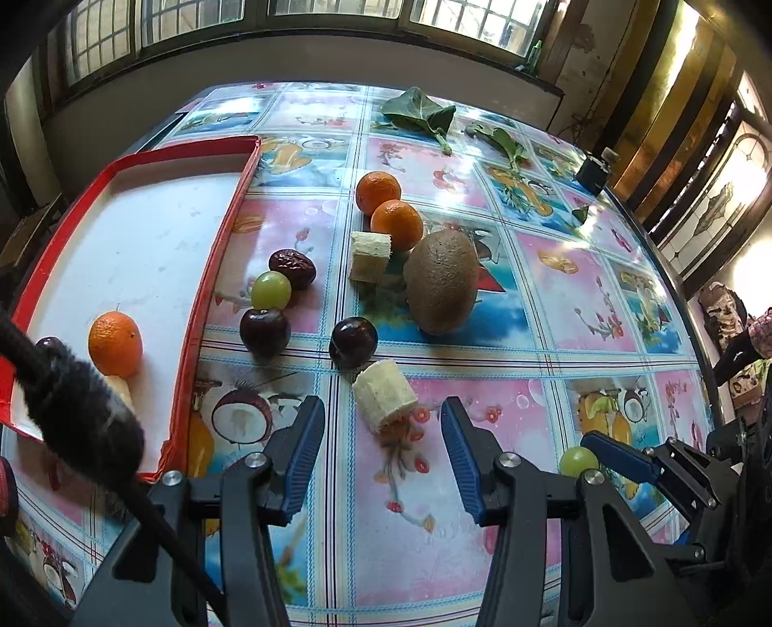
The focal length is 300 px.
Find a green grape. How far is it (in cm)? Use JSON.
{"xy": [271, 290], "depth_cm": 15.2}
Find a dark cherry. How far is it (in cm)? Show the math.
Pixel: (355, 336)
Edge pixels: (353, 317), (353, 368)
Size in the image = 368 - 317 = 51 px
Actual size ≈ 2.6 cm
Distance = focal length * actual size / size in the image = 300 * 2.6 / 51 = 15.3 cm
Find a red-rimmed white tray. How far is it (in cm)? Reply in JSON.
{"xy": [140, 244], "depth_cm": 16.9}
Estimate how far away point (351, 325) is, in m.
0.142
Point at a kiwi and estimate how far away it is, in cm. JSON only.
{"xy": [440, 268], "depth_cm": 15.2}
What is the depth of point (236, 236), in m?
0.192
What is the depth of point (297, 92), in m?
0.352
